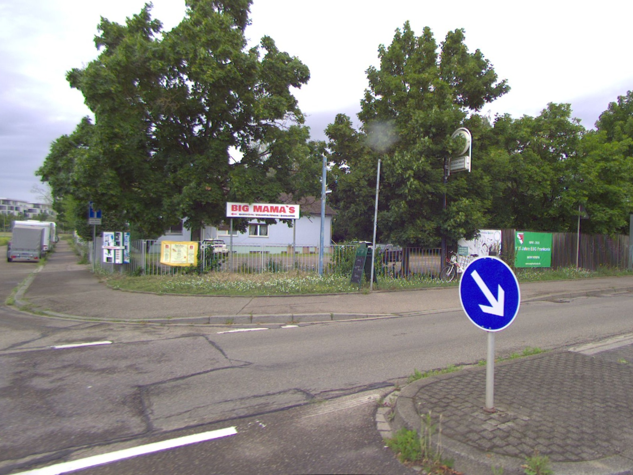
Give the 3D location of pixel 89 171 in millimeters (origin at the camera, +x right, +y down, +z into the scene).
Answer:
(-6901, -1930, 12338)

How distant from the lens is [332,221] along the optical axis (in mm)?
52974

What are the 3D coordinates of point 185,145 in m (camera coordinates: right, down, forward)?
(-4.83, -3.26, 14.77)

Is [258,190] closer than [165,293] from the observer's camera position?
No

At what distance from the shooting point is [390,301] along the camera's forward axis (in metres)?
9.35

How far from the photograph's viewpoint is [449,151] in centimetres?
1319

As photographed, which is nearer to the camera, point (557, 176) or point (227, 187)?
point (227, 187)

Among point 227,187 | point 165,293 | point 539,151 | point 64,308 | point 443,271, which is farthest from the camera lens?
point 539,151

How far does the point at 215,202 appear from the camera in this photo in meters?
16.1

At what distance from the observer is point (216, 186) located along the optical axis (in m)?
13.7

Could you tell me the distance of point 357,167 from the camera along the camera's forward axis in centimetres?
1410

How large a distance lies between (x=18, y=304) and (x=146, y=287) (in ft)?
8.40

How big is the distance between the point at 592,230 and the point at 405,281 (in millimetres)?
13216

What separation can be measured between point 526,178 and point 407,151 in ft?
26.5

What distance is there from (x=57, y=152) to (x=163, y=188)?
353 centimetres

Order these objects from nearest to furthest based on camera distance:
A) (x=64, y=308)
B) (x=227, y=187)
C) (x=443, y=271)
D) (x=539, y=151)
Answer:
1. (x=64, y=308)
2. (x=443, y=271)
3. (x=227, y=187)
4. (x=539, y=151)

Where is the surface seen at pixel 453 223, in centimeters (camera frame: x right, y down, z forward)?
(475, -47, 1324)

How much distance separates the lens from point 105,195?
12681 millimetres

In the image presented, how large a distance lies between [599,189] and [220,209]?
16.8 metres

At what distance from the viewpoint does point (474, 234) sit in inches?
601

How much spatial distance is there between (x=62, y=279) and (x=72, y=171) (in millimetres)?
3186

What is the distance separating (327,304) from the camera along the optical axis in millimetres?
8407

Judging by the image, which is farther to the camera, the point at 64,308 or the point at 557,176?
the point at 557,176
